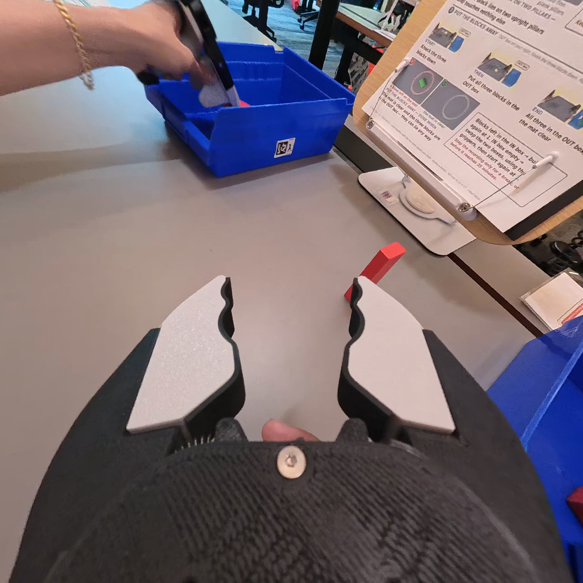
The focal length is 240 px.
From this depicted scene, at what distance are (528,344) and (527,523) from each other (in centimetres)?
41.2

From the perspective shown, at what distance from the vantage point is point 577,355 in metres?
0.214

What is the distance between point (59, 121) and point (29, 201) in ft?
0.594

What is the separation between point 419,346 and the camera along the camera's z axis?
0.083m

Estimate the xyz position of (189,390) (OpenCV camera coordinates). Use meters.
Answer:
(-0.028, 0.028, 0.068)

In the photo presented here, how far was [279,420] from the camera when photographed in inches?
8.88

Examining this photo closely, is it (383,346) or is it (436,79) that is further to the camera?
(436,79)

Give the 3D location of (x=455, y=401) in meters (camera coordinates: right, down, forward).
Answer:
(0.044, 0.030, 0.065)

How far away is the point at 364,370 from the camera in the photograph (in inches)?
2.91

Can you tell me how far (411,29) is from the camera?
0.347m

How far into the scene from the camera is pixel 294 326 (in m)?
0.281

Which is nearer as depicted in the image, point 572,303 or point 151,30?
point 151,30

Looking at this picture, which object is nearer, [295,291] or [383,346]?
[383,346]

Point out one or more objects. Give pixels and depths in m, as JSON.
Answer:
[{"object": "tilted board", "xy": [473, 109], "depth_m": 0.308}, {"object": "grey counter", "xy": [157, 236], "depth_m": 0.302}, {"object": "blue bin", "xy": [251, 126], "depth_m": 0.344}]

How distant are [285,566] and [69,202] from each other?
1.326 feet

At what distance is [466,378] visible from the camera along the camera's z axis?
72mm

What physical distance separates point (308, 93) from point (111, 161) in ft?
1.282

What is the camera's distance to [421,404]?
6.5 centimetres
